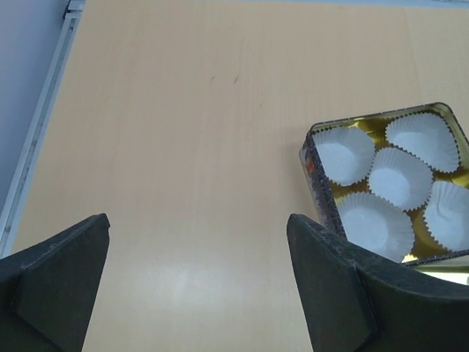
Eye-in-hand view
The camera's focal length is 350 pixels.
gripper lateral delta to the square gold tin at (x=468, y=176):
right by 29.2 centimeters
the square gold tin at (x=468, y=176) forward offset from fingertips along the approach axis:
16.2 centimeters
